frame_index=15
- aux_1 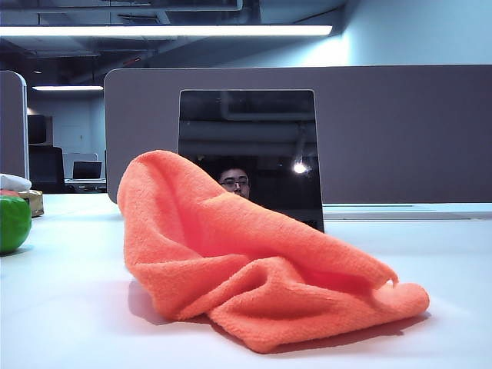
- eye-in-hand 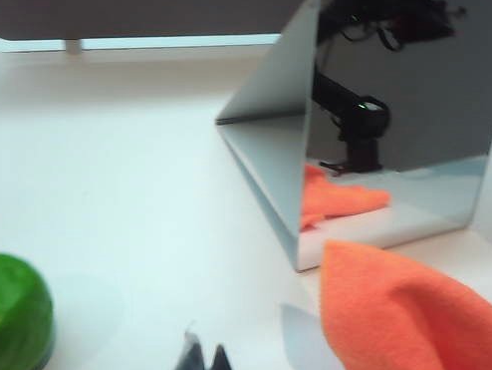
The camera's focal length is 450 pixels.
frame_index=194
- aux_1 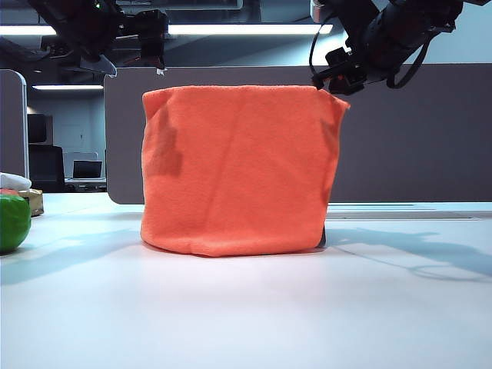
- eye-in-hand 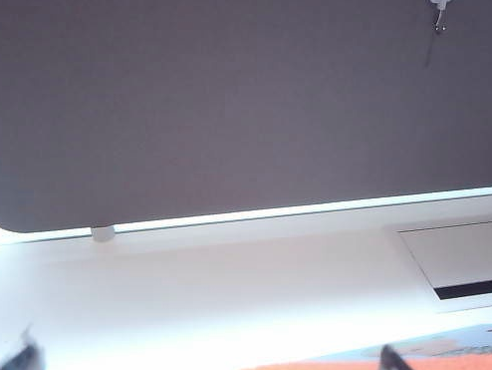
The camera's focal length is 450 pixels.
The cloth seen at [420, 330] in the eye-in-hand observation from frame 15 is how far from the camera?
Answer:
Approximately 251 millimeters.
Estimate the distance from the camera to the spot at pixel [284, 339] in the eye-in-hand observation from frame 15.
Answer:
Approximately 341 millimeters.
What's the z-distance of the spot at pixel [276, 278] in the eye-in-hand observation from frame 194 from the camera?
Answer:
Approximately 447 millimeters.
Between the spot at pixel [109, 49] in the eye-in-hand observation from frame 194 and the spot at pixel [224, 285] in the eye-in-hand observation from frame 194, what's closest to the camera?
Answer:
The spot at pixel [109, 49] in the eye-in-hand observation from frame 194.
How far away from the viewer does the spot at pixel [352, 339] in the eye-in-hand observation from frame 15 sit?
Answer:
Approximately 251 millimeters.
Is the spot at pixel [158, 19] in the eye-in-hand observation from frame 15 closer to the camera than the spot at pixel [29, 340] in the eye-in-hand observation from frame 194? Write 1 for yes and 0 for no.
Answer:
0
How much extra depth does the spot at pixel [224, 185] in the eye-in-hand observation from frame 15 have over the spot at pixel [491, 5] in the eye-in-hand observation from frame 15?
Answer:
Approximately 118 millimeters.
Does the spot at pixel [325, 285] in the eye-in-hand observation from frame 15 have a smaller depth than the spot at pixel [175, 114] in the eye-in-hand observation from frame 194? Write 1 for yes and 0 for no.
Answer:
1
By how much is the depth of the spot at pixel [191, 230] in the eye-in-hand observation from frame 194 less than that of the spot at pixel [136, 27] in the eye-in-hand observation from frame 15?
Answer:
94 millimeters.
